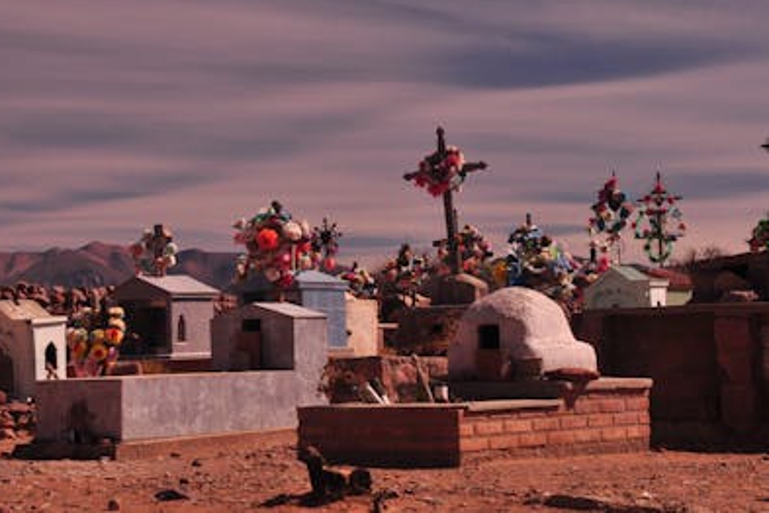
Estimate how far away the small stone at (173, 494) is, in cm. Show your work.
Edges: (154, 496), (186, 493)
Real size ≈ 34.2 cm
Size in pixels = sqrt((186 - 154)^2 + (496 - 493)^2) = 32 px
Focal length ≈ 1380 px
Depth = focal length * real size / size in pixels = 1380 * 34.2 / 32 = 1474.9 cm
